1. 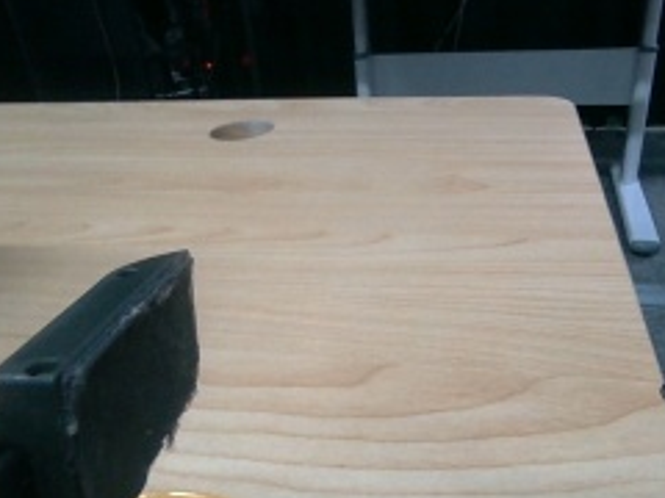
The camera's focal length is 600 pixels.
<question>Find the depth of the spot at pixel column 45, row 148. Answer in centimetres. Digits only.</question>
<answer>47.8</answer>
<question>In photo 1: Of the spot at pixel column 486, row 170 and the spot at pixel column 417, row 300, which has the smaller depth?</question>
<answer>spot at pixel column 417, row 300</answer>
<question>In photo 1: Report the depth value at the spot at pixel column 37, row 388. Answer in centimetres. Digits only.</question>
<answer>6.4</answer>
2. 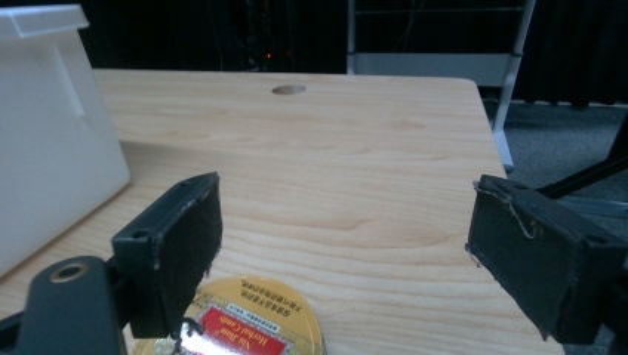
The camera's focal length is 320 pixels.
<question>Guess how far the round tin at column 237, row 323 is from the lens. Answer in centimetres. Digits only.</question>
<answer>12.7</answer>
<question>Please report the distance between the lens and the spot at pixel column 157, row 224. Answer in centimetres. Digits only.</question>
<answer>6.8</answer>
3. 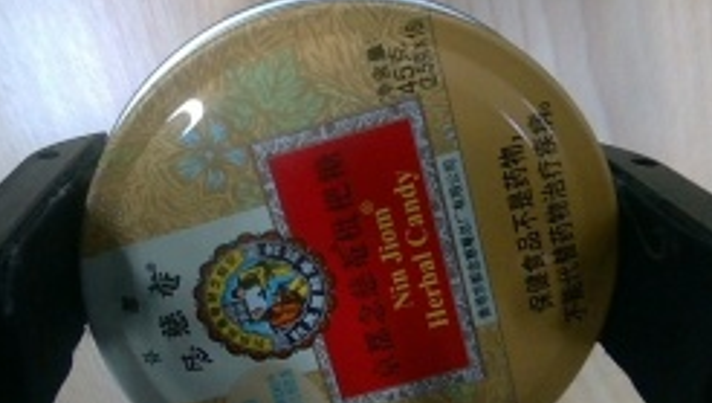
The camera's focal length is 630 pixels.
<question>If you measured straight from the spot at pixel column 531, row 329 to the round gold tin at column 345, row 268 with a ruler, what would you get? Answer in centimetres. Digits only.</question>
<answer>2.6</answer>
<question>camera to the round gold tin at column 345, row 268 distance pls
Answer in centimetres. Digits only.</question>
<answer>8.1</answer>
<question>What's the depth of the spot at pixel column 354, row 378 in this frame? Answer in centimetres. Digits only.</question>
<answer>8.6</answer>
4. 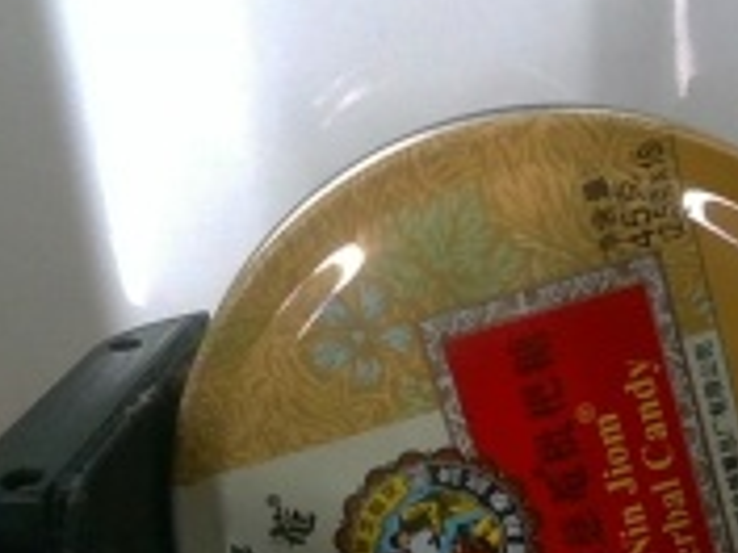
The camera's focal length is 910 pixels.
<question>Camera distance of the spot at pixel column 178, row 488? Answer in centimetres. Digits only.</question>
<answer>8.4</answer>
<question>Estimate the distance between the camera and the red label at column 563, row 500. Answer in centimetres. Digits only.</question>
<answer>7.8</answer>
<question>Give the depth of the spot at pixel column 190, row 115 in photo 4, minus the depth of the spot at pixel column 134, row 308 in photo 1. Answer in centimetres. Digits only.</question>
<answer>5.9</answer>
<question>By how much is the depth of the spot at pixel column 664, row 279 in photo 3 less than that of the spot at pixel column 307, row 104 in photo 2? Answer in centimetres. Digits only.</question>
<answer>32.5</answer>
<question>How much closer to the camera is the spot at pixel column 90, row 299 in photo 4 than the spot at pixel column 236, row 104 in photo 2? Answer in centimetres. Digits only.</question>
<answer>27.5</answer>
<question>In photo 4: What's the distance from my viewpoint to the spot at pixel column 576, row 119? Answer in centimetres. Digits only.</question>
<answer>7.5</answer>
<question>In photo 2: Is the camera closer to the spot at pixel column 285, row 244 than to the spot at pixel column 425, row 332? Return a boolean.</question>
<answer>false</answer>
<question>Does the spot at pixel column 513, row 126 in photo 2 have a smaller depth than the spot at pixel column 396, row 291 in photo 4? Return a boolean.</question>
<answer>false</answer>
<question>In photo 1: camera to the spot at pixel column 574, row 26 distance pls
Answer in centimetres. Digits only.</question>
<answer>185.1</answer>
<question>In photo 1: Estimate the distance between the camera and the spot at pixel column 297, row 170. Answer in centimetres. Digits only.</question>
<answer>39.3</answer>
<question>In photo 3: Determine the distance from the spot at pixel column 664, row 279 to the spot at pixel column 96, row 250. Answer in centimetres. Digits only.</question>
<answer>7.1</answer>
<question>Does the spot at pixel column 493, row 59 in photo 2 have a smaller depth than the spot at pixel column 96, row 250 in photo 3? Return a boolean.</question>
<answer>false</answer>
